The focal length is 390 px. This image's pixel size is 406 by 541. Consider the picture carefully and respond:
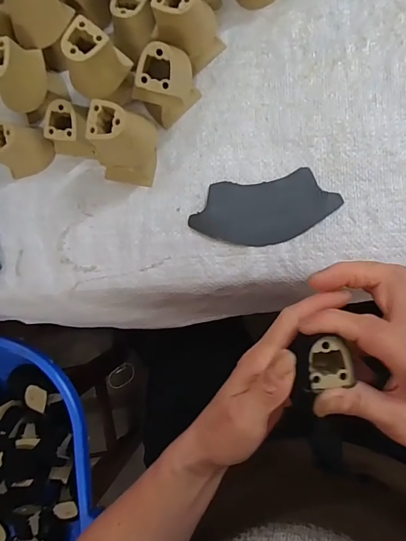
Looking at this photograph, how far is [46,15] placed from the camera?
0.32 m

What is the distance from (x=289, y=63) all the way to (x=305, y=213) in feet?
0.43

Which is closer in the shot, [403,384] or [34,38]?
[403,384]

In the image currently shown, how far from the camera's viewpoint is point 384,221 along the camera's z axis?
0.32 metres

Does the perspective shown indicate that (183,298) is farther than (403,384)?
Yes

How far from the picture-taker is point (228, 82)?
0.35 metres

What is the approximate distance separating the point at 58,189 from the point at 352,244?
266 millimetres

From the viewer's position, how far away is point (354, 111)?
0.33 meters

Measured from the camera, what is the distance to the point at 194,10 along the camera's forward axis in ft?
0.97

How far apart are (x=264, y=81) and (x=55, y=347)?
85.8cm

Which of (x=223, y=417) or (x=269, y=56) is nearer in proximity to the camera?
(x=223, y=417)

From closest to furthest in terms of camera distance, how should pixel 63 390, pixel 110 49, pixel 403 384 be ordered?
pixel 403 384, pixel 110 49, pixel 63 390

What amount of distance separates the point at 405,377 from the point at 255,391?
0.280 ft

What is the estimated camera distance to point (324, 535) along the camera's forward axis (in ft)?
0.90

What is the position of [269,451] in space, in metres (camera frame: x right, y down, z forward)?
(0.071, 0.192, 0.397)

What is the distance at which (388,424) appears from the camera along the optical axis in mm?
215

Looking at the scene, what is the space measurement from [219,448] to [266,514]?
0.16 m

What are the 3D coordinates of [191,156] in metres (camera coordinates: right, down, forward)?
(-0.009, -0.100, 0.351)

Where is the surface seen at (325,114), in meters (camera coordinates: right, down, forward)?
(0.105, -0.133, 0.337)

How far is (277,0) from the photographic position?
0.35 metres

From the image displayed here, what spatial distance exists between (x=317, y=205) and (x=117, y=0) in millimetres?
236

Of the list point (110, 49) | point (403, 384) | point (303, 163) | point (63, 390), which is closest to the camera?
point (403, 384)

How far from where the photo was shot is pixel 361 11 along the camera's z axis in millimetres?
342
